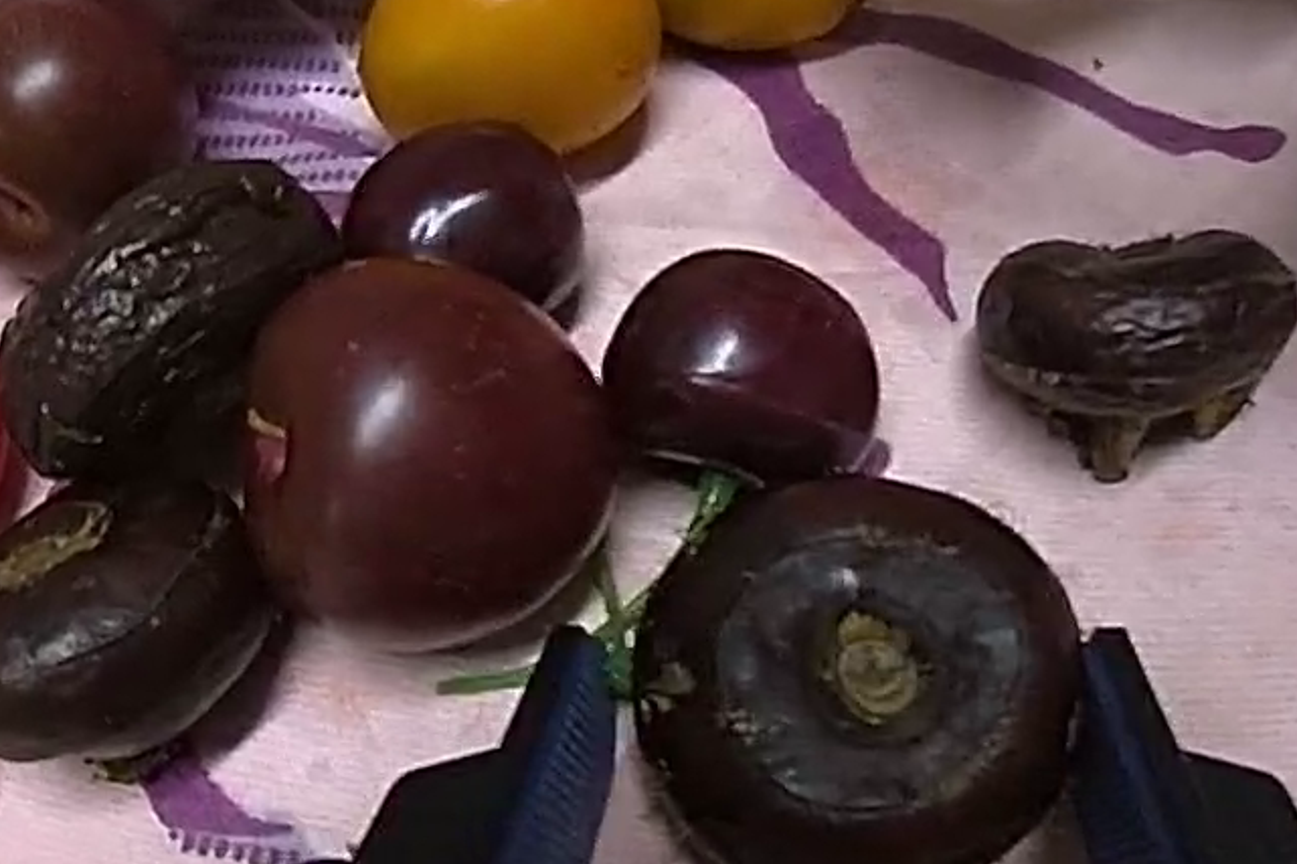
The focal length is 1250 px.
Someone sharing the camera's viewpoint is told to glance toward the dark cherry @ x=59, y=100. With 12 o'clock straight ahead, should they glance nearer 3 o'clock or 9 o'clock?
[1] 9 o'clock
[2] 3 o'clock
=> 1
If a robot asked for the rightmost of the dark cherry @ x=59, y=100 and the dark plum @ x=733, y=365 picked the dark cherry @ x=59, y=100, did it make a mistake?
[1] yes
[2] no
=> 1
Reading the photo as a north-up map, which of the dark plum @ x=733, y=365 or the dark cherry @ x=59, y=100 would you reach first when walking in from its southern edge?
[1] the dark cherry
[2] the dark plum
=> 2
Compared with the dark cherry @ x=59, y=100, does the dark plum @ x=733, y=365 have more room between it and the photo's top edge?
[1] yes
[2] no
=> 1
